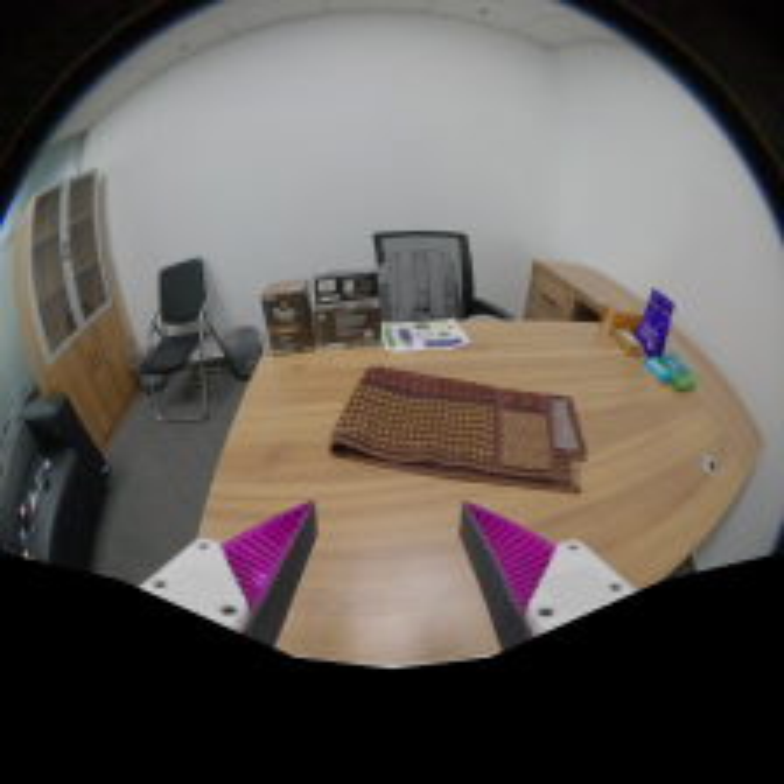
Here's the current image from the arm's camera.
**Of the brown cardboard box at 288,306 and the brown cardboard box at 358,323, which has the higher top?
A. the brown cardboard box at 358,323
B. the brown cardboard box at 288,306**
B.

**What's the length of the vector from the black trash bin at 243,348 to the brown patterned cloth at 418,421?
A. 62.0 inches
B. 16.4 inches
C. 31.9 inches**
A.

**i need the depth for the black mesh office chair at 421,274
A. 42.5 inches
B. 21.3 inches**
A.

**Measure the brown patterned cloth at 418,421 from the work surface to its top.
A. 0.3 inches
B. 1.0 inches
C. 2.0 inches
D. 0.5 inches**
B.

